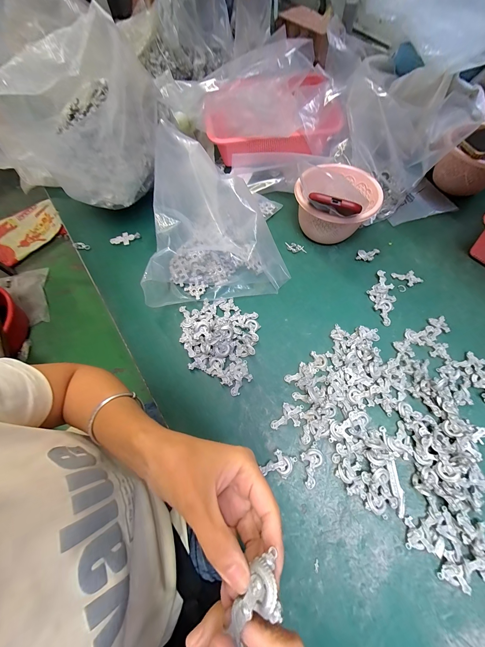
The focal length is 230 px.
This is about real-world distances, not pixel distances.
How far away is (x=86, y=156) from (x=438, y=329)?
2.366 ft

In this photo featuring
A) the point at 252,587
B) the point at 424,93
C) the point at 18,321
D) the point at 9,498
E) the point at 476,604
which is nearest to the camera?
the point at 252,587

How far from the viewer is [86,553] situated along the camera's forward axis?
18.7cm

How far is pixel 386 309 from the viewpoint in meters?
0.40

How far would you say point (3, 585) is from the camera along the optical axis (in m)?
0.15

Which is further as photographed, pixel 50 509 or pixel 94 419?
pixel 94 419

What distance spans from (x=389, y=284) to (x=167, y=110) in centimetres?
56.1

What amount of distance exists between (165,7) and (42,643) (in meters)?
1.02

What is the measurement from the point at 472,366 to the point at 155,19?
38.68 inches

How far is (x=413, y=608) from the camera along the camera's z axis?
24.5 centimetres

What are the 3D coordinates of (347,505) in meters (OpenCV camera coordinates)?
(0.128, 0.222, 0.284)

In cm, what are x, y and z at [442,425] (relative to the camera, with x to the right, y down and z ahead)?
(27.0, 13.7, 31.5)

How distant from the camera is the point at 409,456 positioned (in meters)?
0.31

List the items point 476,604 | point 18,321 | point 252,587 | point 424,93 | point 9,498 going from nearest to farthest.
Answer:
point 252,587 < point 9,498 < point 476,604 < point 424,93 < point 18,321

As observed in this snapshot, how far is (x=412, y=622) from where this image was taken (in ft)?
0.79

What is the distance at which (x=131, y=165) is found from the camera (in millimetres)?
452

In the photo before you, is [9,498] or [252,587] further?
[9,498]

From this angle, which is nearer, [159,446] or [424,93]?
[159,446]

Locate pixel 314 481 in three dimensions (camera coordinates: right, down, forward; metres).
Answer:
(0.090, 0.196, 0.290)

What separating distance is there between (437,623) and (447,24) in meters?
0.93

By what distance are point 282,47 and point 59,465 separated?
0.66m

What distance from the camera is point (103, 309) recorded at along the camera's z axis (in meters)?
1.30

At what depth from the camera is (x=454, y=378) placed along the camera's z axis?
0.35 meters
